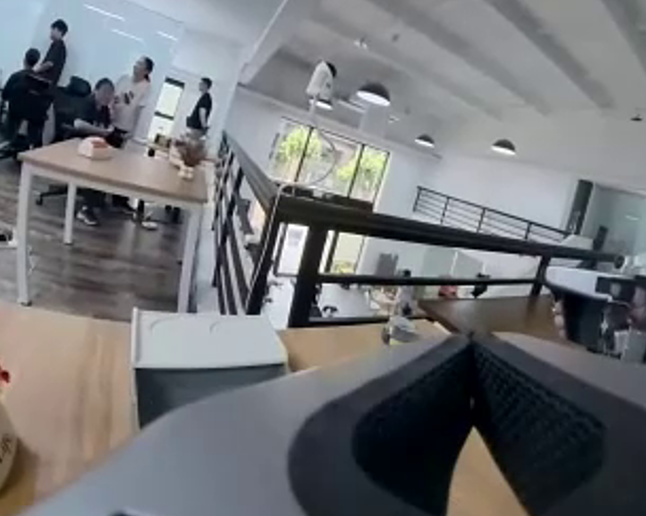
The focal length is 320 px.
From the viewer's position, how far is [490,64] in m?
4.327

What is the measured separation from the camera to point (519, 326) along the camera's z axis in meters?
1.102

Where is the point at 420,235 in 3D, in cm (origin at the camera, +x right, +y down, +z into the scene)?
(36.5, -7.7, 120.5)

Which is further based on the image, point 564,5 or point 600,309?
point 564,5

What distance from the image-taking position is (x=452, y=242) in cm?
126.7

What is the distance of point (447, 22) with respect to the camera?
369.1 cm

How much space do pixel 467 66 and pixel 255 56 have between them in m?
3.627

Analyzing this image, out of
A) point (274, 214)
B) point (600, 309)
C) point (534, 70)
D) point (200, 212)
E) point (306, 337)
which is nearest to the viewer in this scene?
point (600, 309)

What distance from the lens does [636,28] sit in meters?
1.648

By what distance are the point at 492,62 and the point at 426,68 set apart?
52.59 inches

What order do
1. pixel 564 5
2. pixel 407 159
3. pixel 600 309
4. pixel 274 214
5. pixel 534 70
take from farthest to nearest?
pixel 407 159 > pixel 534 70 > pixel 564 5 > pixel 274 214 > pixel 600 309

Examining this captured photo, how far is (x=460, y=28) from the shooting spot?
3726mm

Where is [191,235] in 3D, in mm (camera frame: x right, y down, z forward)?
(-708, -98, 1837)

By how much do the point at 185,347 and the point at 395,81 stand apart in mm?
6888

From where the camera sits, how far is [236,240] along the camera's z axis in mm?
1854

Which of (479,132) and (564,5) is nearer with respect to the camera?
(564,5)

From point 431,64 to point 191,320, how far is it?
621.3 cm

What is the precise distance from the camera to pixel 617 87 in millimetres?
3131

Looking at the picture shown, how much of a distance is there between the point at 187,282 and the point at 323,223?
1182 mm

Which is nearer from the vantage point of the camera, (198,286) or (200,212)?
(200,212)

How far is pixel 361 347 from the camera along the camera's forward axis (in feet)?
2.661

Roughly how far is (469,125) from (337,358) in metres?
7.378

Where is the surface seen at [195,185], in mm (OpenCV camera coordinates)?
(-785, -406, 2022)
